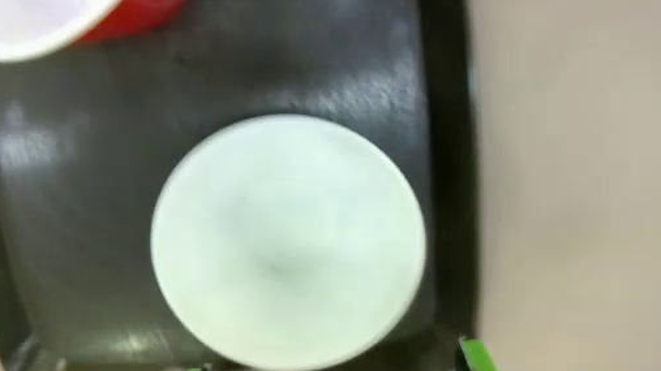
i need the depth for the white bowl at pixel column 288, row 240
7.7 inches
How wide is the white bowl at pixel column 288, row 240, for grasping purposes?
4.5 inches
